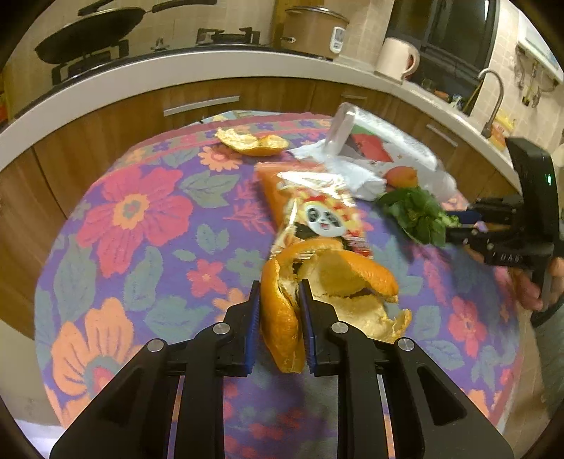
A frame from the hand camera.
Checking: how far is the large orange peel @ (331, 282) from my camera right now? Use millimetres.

112 millimetres

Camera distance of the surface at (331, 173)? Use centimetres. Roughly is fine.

21 centimetres

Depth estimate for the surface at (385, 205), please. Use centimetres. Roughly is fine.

21 centimetres

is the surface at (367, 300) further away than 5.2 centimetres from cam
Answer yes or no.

yes

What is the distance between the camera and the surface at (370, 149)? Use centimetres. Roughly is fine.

20 centimetres

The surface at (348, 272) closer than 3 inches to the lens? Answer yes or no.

no

